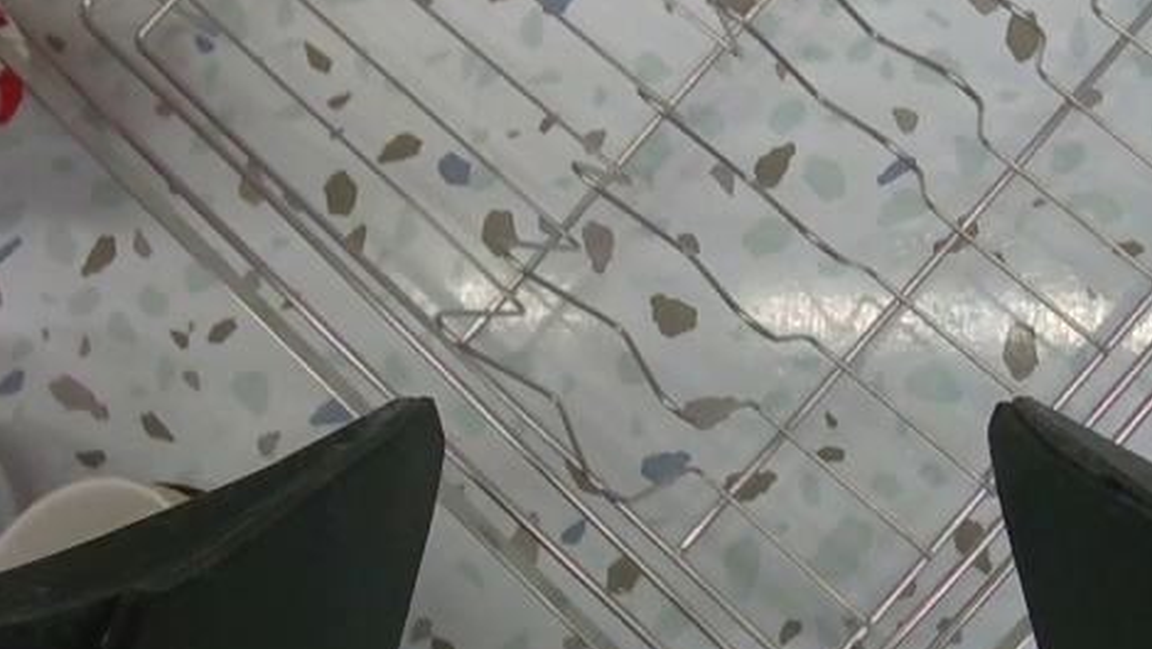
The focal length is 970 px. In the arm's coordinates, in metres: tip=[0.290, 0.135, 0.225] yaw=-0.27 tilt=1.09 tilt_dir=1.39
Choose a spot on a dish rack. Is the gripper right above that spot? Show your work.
Dish rack: at (681, 143)
Spot straight below the gripper: (811, 473)
Offset right in the image ≈ -0.048 m
Offset up in the image ≈ 0.127 m
Image right, in the arm's axes = (cos(yaw), sin(yaw)) = (cos(-0.27), sin(-0.27)) = (0.964, -0.267)
Image up, in the arm's axes = (-sin(yaw), cos(yaw)) = (0.267, 0.964)
Move = offset right * image right + offset up * image up = -0.048 * (0.964, -0.267) + 0.127 * (0.267, 0.964) = (-0.012, 0.135) m
New position = tip + move = (0.290, 0.135) + (-0.012, 0.135) = (0.278, 0.270) m
Distance to move = sqrt((-0.012)^2 + 0.135^2) = 0.136 m
Lined up (within 0.02 m)? 0.136 >= 0.02, so no
